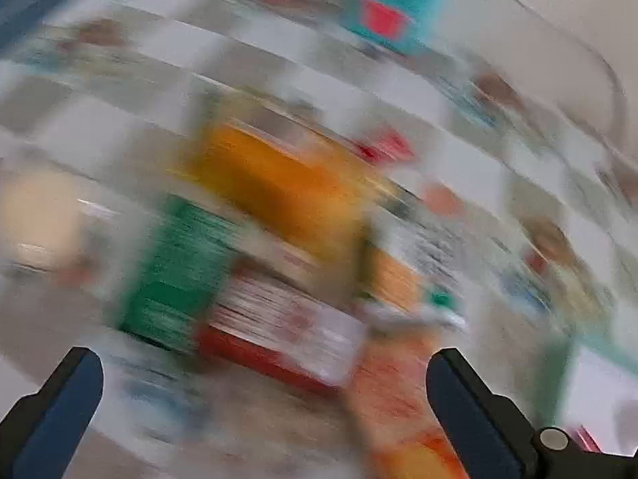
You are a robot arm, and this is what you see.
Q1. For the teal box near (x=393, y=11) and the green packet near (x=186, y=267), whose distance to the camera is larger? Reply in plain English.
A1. In terms of distance to the camera, between the teal box near (x=393, y=11) and the green packet near (x=186, y=267) the larger belongs to the teal box.

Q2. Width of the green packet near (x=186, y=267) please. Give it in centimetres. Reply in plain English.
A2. The green packet near (x=186, y=267) has a width of 3.8 cm.

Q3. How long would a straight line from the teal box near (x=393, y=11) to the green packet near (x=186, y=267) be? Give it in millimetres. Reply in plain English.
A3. The estimated distance from the green packet near (x=186, y=267) to the teal box near (x=393, y=11) is 299 mm.

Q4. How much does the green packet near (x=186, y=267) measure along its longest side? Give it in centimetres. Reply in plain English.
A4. Measured end to end, the green packet near (x=186, y=267) is approximately 7.1 cm.

